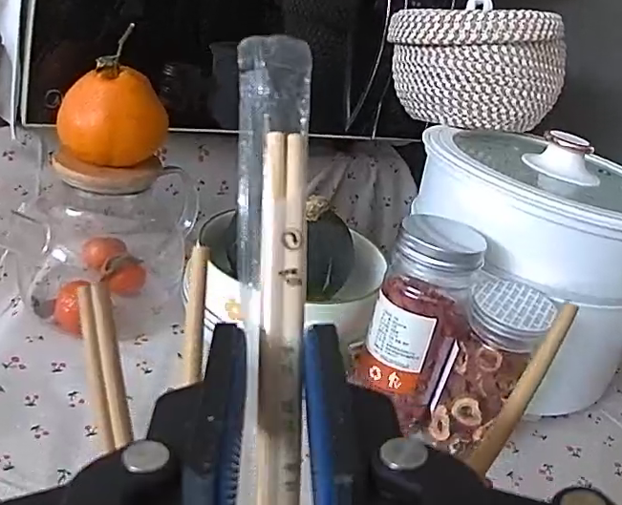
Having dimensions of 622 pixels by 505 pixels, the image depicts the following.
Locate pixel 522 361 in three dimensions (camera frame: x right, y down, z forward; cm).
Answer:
(13.2, 7.0, 34.9)

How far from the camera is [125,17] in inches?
18.00

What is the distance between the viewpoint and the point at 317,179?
670mm

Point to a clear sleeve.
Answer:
(276, 206)

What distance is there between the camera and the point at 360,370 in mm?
392

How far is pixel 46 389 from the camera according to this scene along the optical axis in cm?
35.2

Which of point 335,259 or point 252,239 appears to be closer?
point 252,239

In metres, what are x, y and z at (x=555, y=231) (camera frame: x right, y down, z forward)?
(0.157, -0.011, 0.354)

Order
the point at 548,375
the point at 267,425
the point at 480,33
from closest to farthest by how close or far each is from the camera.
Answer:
the point at 267,425 < the point at 548,375 < the point at 480,33

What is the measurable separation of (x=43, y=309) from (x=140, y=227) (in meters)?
0.101

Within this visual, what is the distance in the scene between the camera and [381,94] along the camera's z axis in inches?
24.31

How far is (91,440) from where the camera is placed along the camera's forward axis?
32.5 cm

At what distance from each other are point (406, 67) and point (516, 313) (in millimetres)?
257

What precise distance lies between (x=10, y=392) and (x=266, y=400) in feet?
0.960

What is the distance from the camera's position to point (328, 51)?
57.7 centimetres

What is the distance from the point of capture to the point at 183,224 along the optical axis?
0.467 meters

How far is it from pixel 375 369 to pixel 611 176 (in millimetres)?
272

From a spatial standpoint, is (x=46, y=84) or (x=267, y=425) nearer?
(x=267, y=425)
